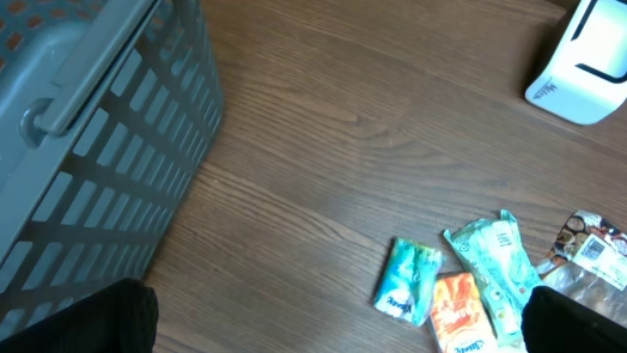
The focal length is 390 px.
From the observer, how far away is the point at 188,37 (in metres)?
0.259

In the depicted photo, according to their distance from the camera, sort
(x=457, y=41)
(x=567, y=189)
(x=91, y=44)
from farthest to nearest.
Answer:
(x=457, y=41) → (x=567, y=189) → (x=91, y=44)

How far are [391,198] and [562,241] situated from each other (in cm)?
19.7

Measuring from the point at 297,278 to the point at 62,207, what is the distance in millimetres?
255

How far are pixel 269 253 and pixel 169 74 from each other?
22.6 centimetres

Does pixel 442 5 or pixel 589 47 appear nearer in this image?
pixel 589 47

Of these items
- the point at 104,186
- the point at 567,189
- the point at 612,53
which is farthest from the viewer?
the point at 567,189

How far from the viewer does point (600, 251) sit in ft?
1.308

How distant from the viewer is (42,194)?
159 millimetres

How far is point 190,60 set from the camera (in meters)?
0.277

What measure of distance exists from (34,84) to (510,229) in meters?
0.539

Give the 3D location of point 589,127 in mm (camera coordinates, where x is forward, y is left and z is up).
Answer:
(444, -333, 59)

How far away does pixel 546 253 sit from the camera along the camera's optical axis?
41.4 centimetres

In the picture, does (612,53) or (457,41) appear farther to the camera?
(457,41)

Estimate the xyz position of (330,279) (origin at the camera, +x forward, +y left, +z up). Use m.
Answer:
(0.413, -0.019, -0.108)

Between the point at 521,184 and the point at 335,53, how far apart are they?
0.267m

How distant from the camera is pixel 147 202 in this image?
0.315 metres

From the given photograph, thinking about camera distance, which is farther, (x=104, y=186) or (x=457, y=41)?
(x=457, y=41)

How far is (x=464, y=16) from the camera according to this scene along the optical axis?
479 mm

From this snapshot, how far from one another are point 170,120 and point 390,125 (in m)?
0.254

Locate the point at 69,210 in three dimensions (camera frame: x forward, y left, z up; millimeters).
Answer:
(220, 133, -18)

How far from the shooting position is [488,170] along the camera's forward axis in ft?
1.428

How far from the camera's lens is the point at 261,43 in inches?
18.60
